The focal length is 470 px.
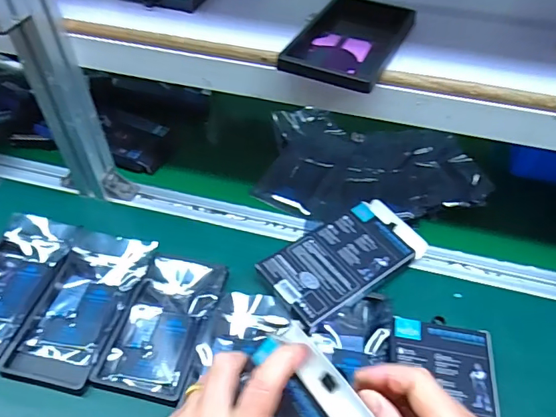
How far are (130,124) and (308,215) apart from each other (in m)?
0.31

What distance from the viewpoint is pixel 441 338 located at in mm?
460

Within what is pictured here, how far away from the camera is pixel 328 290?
49.9 centimetres

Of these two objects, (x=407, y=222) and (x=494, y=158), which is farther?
(x=494, y=158)

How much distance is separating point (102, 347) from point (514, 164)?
0.60 meters

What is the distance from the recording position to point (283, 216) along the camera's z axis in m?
0.62

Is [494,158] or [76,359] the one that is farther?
[494,158]

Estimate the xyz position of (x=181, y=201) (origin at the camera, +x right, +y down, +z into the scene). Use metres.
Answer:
(-0.132, -0.010, 0.643)

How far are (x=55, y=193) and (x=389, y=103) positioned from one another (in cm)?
45.7

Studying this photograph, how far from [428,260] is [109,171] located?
1.409 feet

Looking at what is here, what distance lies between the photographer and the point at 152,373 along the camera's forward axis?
0.47 metres

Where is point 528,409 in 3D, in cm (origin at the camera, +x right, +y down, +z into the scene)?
(24.3, 19.5, 44.6)

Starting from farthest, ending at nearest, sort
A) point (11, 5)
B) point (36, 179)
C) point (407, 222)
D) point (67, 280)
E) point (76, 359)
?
point (36, 179) > point (407, 222) > point (67, 280) > point (76, 359) > point (11, 5)

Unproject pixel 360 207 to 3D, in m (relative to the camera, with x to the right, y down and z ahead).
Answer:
(0.105, -0.001, 0.585)

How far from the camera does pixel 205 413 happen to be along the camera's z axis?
0.29m

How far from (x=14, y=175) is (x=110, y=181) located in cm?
15.8

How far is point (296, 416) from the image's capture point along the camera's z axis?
0.972 ft

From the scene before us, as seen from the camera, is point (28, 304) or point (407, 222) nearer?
point (28, 304)

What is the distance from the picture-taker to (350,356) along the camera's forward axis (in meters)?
0.48

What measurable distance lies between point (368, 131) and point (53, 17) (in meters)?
0.45

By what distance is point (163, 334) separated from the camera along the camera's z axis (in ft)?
1.62

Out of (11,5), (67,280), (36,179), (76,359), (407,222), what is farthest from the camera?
(36,179)

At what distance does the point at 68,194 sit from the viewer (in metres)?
0.64
